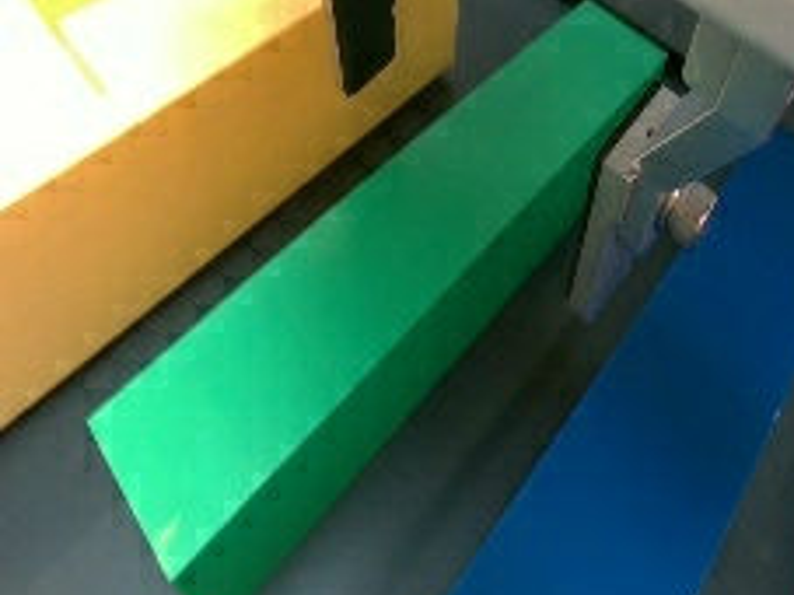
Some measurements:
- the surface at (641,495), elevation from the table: 4 cm
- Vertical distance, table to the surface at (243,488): 4 cm
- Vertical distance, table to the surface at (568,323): 0 cm
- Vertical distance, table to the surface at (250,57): 5 cm
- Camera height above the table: 15 cm
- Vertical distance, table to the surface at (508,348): 0 cm
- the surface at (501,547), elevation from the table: 4 cm
